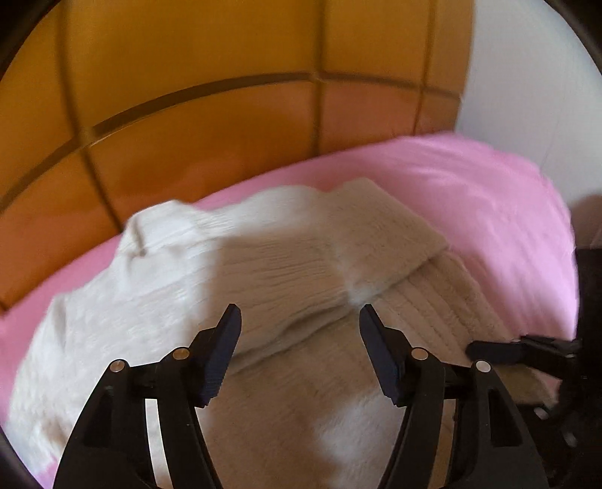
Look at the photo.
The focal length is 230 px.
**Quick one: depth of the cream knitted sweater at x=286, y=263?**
The range from the camera to the cream knitted sweater at x=286, y=263 is 18.7 centimetres.

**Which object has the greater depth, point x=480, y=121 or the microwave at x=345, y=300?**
This image doesn't seem to have a microwave in it.

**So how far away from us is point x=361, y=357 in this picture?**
The distance between the lens and point x=361, y=357 is 14.2 centimetres.

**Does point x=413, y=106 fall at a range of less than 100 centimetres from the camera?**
Yes.

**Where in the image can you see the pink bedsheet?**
x=489, y=196

